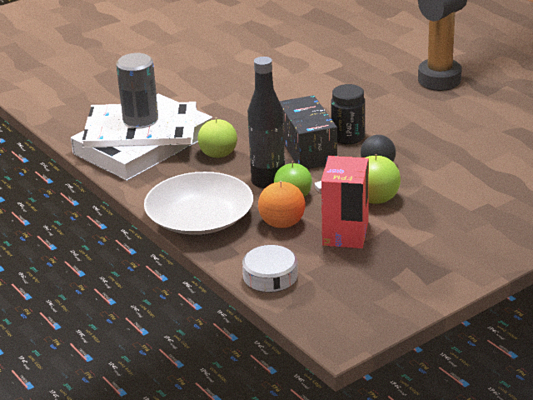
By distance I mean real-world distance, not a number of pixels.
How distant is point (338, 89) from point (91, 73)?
58.5cm

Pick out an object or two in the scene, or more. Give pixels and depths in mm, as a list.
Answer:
- jar [349,113]: 2199 mm

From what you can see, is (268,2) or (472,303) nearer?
(472,303)

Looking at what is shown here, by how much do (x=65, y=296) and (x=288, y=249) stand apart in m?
1.582

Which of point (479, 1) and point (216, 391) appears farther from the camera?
point (216, 391)

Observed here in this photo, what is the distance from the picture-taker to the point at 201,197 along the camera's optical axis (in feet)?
6.883

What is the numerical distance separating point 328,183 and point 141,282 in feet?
5.187

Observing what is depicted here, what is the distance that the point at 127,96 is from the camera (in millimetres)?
2188

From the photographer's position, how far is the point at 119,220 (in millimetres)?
3672

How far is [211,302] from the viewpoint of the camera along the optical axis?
10.874 ft

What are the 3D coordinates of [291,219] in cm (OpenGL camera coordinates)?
(4.1, -3.2, -198.6)

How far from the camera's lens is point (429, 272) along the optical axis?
1898 mm

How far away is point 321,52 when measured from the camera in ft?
8.417

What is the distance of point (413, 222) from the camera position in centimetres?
201.8

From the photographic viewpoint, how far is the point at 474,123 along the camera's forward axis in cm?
228.7

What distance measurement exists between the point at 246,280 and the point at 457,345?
1.365 m

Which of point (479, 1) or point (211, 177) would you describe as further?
point (479, 1)

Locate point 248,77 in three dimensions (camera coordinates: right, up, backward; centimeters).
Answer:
(-3.6, 24.7, -248.2)
